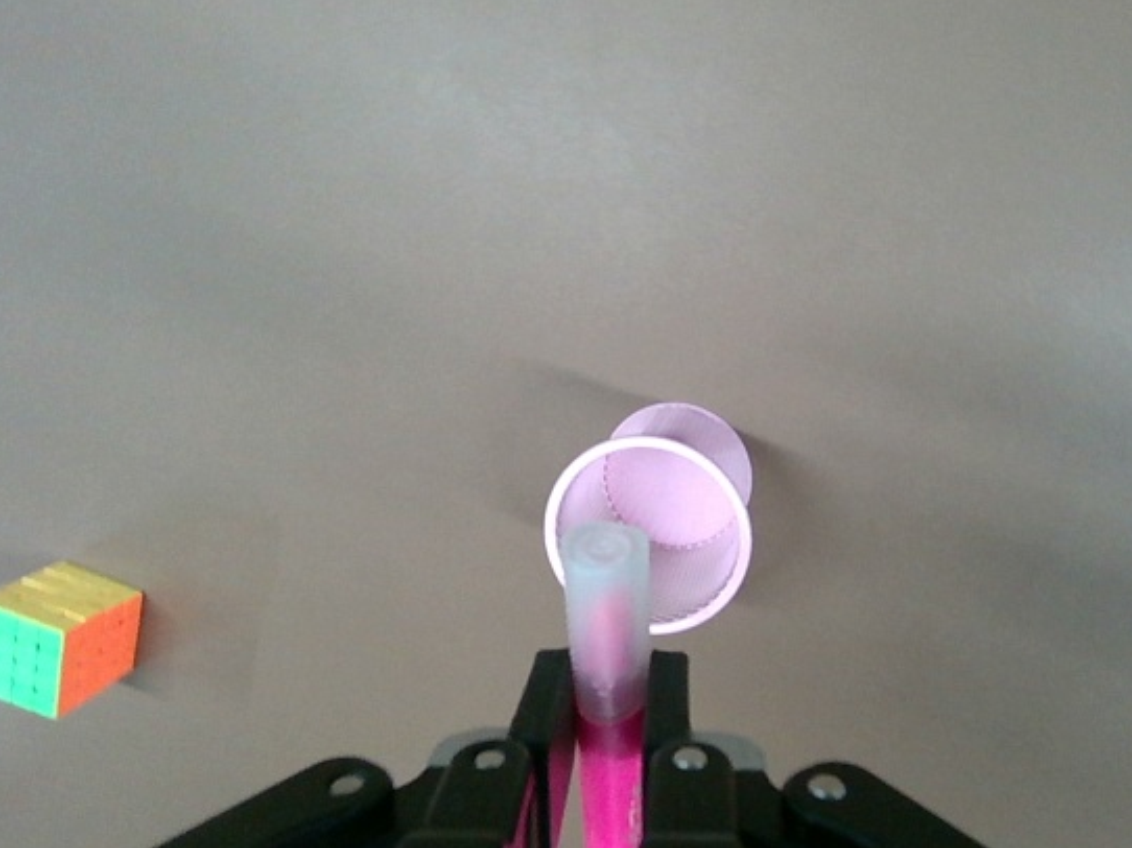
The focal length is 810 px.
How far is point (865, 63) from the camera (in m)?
0.375
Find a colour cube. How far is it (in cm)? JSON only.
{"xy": [65, 640], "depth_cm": 45.6}
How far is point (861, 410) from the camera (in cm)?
41.1
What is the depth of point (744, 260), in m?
0.404
